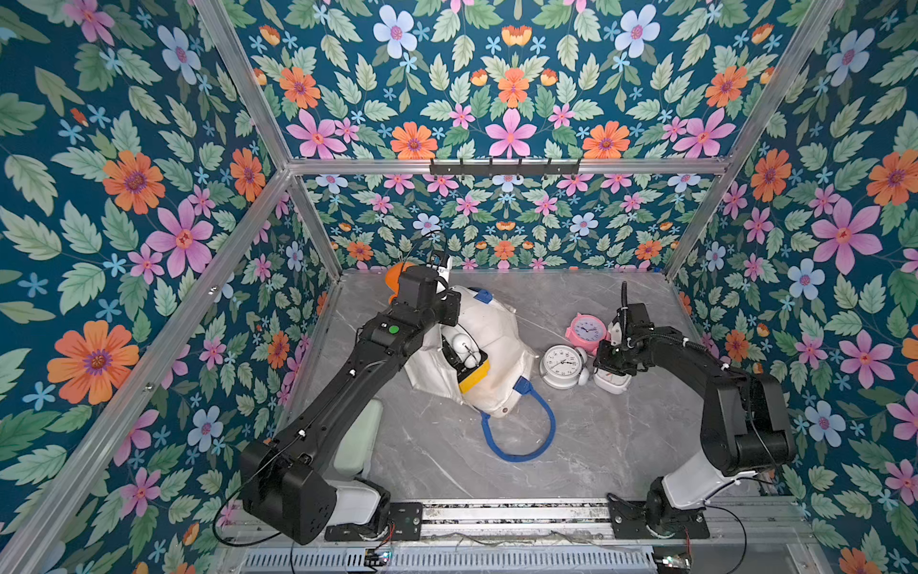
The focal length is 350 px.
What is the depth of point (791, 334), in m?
0.80
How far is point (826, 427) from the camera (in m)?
0.71
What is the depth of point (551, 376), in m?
0.94
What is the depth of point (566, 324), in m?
1.08
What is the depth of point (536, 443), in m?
0.87
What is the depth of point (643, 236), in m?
1.16
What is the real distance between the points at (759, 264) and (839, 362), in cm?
28.6
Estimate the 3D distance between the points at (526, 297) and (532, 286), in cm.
6.1
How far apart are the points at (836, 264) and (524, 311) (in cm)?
72.3
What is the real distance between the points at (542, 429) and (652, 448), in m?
0.27
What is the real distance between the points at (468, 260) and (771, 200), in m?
0.85
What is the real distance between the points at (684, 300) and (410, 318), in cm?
101.6
